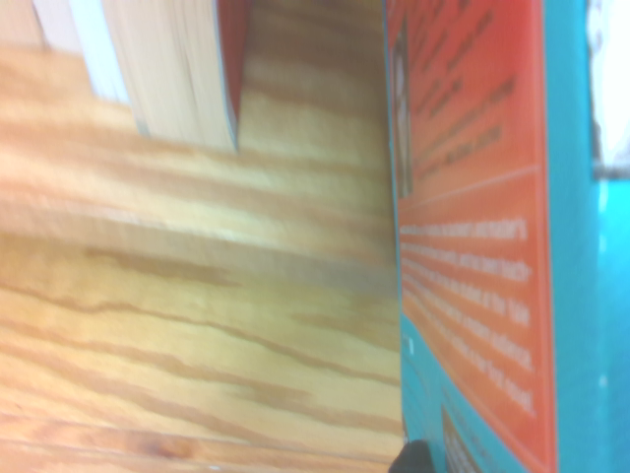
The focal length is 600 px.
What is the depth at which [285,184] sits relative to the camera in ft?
0.598

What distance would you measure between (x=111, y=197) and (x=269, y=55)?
2.90 inches

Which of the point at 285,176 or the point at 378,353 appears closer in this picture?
the point at 285,176

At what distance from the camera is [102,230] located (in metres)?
0.171

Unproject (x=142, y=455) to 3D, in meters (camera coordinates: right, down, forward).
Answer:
(-0.128, 0.166, 0.444)

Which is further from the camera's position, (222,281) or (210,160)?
(222,281)

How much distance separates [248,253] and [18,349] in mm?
363

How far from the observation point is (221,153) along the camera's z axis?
0.183m

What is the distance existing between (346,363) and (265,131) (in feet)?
1.177

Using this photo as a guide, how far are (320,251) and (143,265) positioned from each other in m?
0.374

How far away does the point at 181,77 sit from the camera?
16.6 centimetres

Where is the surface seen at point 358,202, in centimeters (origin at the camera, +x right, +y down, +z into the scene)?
(1.3, -0.9, 18.4)

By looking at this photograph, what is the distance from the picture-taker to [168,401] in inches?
18.35

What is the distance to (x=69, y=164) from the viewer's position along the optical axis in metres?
0.170

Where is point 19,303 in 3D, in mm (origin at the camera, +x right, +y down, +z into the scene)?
(-235, 57, 476)

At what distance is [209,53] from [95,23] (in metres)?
0.030

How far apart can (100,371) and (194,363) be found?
0.071 m

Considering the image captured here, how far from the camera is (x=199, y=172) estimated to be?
17.8cm

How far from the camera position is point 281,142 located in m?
0.189

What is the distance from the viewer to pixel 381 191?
0.617 ft

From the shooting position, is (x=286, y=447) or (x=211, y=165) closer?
(x=211, y=165)
